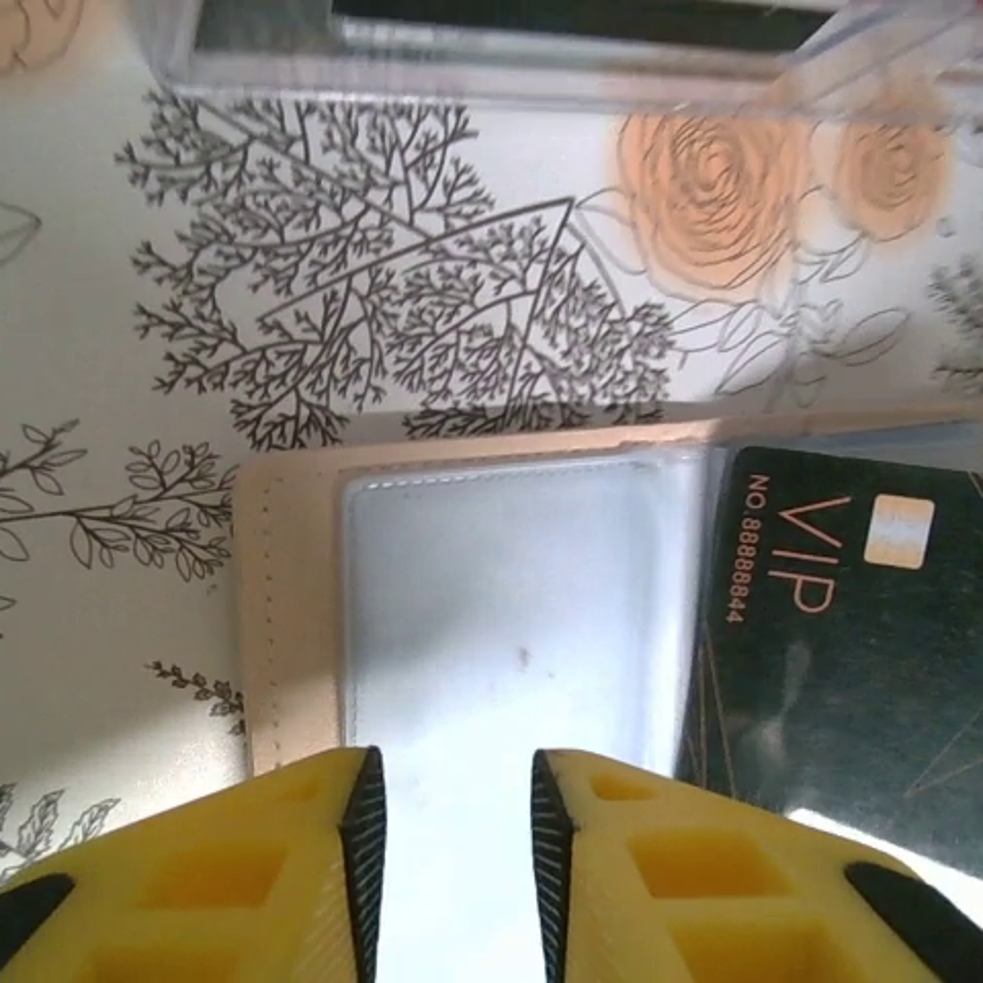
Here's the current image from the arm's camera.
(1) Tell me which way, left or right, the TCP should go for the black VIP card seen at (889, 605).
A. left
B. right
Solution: B.
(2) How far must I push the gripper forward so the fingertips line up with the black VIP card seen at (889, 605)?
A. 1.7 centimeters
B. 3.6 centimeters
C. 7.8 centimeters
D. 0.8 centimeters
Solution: B.
